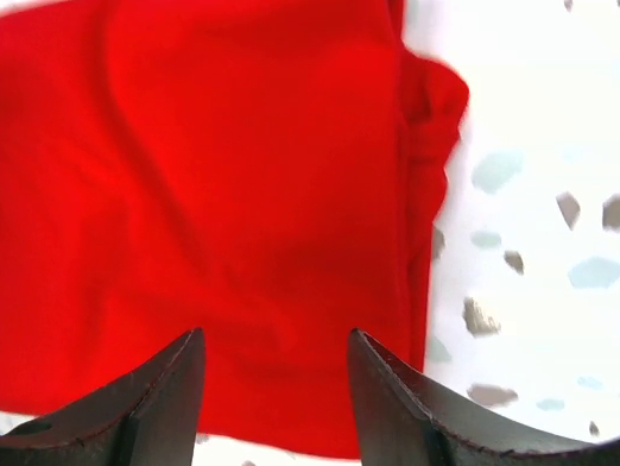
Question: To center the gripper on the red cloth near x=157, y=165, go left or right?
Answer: Relative to my fingers, the red cloth is on my left.

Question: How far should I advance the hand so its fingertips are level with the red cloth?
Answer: Ignoring sideways offset, the red cloth is ahead of the fingertips along the gripper's axis by 8.6 centimetres.

